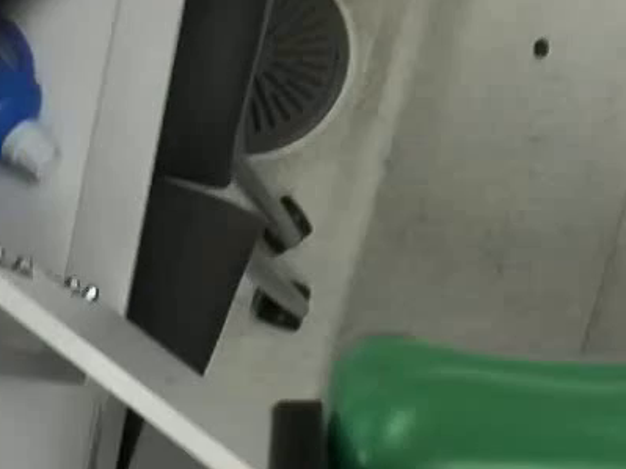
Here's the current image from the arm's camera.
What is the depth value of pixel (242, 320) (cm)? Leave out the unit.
125

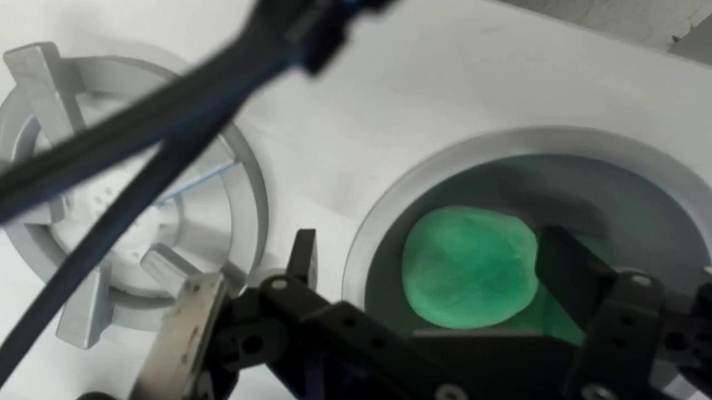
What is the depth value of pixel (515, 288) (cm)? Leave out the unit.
18

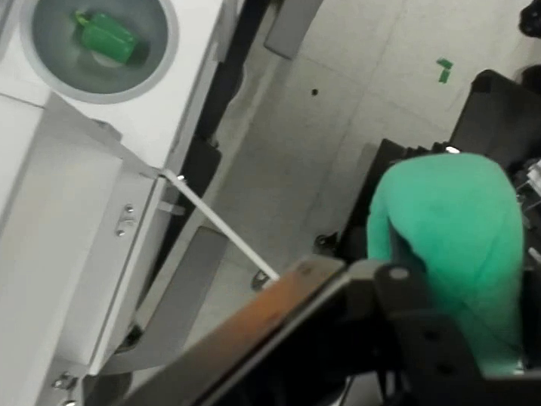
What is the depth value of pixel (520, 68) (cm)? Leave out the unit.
162

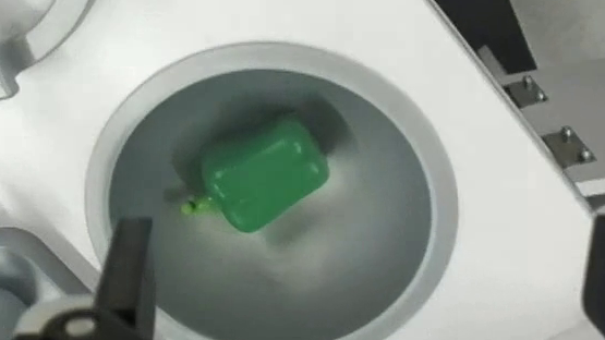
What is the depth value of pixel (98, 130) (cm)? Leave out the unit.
34

